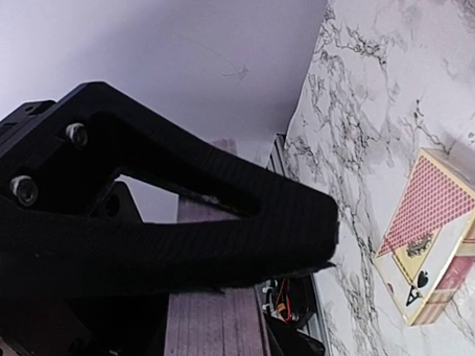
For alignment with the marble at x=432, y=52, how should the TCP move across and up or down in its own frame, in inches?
Move 6.3 in to the right and 2.1 in up.
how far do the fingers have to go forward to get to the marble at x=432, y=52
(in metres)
The marble at x=432, y=52 is 0.159 m ahead.
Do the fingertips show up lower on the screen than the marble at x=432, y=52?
Yes.
